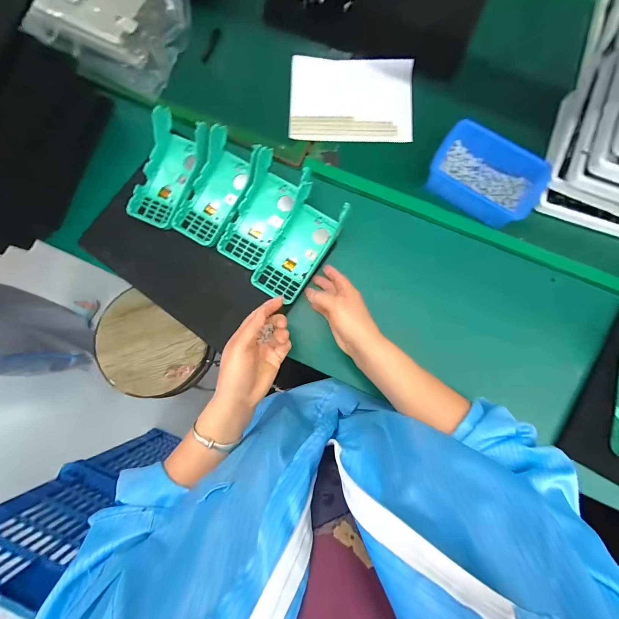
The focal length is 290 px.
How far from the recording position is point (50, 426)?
3.957 ft

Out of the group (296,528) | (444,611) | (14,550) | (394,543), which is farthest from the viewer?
(14,550)

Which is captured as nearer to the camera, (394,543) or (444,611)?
(444,611)

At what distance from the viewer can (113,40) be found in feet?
1.58

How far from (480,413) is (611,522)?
20.89 inches

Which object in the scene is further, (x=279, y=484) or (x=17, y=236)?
(x=17, y=236)

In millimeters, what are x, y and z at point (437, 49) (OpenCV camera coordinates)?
(220, -447, 505)

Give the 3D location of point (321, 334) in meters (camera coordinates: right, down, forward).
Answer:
(0.019, 0.042, 0.493)

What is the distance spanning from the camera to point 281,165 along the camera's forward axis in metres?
0.48

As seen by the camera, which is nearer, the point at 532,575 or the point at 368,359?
the point at 532,575

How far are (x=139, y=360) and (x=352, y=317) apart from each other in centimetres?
60.7

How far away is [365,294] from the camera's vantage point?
542 millimetres

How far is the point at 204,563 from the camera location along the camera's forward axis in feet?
0.66

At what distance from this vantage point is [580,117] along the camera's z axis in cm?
41.3

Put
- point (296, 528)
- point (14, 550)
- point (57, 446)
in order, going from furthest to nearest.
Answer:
point (57, 446) → point (14, 550) → point (296, 528)

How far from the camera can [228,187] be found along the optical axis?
49.1cm

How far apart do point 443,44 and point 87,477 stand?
46.80 inches

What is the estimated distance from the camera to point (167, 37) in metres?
0.49

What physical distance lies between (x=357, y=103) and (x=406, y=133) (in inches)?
3.81

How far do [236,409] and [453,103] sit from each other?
618 mm

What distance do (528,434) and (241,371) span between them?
0.32 m

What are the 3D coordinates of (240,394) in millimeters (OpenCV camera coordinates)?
(-80, 98, 340)

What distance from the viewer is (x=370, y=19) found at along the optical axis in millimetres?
509
